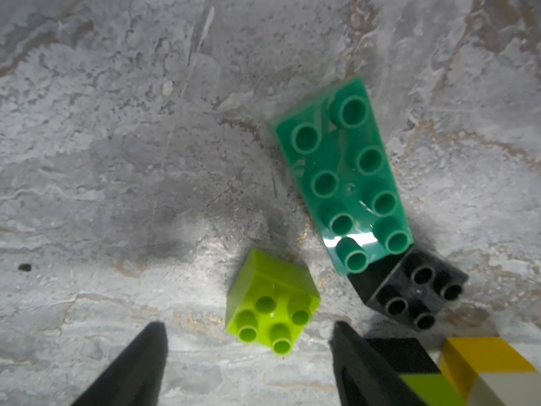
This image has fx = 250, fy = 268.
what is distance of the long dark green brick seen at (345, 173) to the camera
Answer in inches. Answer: 3.5 inches
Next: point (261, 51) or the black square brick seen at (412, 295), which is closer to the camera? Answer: point (261, 51)
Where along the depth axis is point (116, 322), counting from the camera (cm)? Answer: 12.2 centimetres
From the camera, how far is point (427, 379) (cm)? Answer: 12.5 centimetres
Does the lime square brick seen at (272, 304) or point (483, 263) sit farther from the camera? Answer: point (483, 263)
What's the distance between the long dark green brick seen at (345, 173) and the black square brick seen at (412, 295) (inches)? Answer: 2.4 inches
